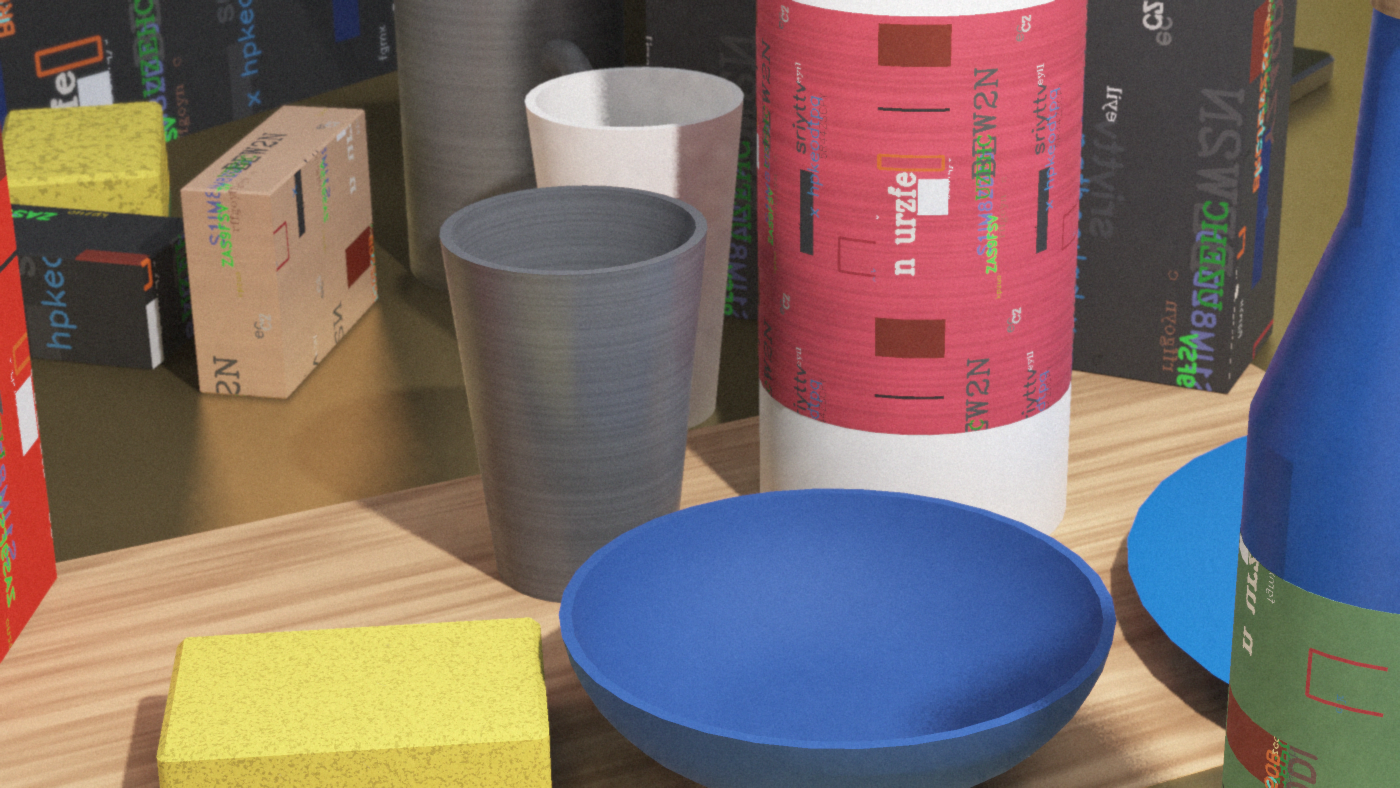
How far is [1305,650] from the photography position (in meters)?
0.46

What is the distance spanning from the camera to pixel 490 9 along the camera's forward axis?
0.88 m

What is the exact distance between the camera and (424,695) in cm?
61.3

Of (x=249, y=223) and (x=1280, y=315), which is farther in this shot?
(x=1280, y=315)

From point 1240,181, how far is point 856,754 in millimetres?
305

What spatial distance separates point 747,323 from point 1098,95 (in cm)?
15.1

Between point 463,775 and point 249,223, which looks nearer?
point 463,775

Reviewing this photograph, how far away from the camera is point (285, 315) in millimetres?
833

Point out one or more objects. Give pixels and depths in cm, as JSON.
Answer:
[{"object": "box", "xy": [280, 250], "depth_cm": 82.4}, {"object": "bowl", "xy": [837, 639], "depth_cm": 67.3}]

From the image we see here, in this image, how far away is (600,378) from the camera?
2.212ft

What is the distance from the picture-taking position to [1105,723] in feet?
2.12

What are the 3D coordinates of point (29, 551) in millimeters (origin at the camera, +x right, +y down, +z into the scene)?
(-178, 42, 701)

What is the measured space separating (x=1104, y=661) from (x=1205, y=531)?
4.74 inches

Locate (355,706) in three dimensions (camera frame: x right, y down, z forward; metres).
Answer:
(-0.079, 0.072, 0.609)

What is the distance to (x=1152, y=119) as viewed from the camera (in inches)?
31.77

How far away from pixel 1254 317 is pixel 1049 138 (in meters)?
0.18

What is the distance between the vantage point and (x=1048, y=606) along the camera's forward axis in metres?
0.65

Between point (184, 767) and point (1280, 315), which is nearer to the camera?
point (184, 767)
